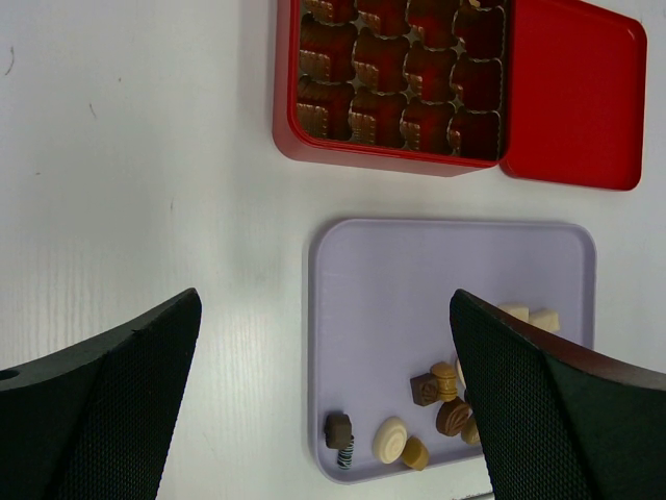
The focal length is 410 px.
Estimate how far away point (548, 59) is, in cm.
40.8
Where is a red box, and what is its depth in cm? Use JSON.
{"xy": [574, 57], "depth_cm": 41.9}
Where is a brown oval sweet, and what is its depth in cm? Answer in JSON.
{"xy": [454, 411], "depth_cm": 36.5}
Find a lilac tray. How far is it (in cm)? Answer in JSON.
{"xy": [385, 276], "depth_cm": 35.4}
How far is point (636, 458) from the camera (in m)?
0.062
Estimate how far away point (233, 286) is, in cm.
31.4
